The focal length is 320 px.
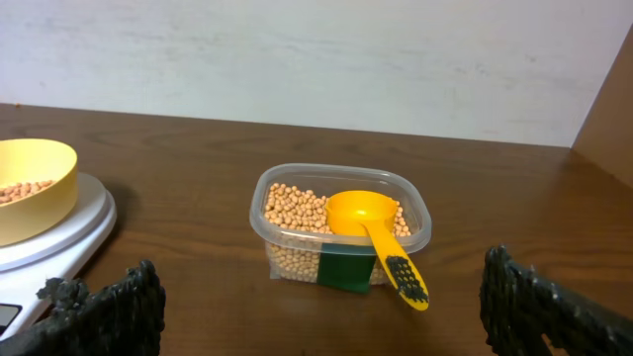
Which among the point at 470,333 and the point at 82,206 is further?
the point at 82,206

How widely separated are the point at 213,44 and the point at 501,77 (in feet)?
1.708

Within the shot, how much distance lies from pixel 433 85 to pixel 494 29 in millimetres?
130

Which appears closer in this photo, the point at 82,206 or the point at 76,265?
the point at 76,265

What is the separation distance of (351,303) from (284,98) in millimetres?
409

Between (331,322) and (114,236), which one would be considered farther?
(114,236)

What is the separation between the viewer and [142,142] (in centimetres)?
51.0

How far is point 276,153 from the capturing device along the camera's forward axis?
20.29 inches

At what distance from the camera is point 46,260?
0.883 ft

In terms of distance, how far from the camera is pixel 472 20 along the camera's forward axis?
53.8cm

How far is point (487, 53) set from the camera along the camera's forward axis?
0.565 m

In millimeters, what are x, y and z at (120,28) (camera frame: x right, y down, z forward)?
(-320, -245, 526)

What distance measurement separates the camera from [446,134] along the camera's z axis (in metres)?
0.639

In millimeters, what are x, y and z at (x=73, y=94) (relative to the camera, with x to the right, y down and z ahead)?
(-439, -150, 582)

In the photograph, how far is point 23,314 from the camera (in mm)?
231

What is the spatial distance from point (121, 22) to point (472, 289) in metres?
0.631

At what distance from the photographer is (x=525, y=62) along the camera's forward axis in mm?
574

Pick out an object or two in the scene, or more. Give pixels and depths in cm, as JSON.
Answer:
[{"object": "pale wall", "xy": [316, 59], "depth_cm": 56.1}, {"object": "dark green label", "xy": [345, 272], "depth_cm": 27.8}]
